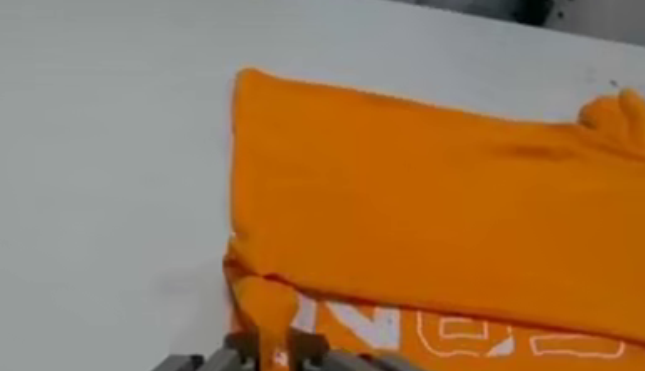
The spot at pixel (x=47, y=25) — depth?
19.0 inches, roughly.
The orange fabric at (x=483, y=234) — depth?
14.9 inches, roughly.
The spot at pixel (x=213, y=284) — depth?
11.5 inches, roughly.
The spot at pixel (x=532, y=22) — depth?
75.3 inches, roughly.
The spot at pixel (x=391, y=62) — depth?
23.0 inches, roughly.
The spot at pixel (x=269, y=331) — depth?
10.5 inches, roughly.
